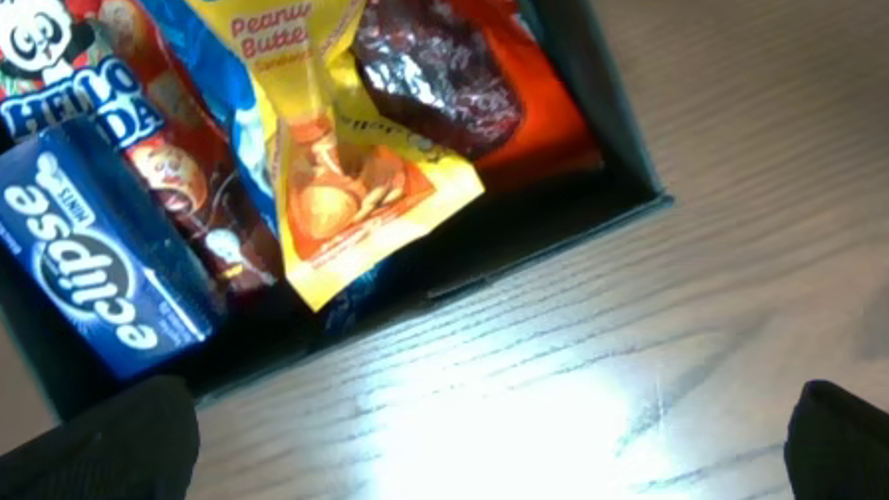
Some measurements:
Prompt: Turned a quarter turn clockwise, would the blue mint packet @ (98, 256) sit above the yellow biscuit packet @ (324, 64) in the picture?
Response: yes

Prompt: Hooking the red panda packet @ (46, 46) and towing it rightward across the picture would take it which way, toward the centre or away from the centre?
Response: toward the centre

Prompt: Which is safer from a crop that removes the bottom part of the photo, the blue mint packet @ (98, 256) or the red panda packet @ (46, 46)?
Response: the red panda packet

Prompt: Suppose the yellow biscuit packet @ (324, 64) and the blue mint packet @ (98, 256) swapped spots. In the image, which side of the yellow biscuit packet @ (324, 64) would the blue mint packet @ (98, 256) then be on: left or right?
Response: right

Prompt: If the picture were mirrored top-to-bottom, would the blue mint packet @ (98, 256) then sit nearer the bottom edge than the red panda packet @ (46, 46)?
Response: no

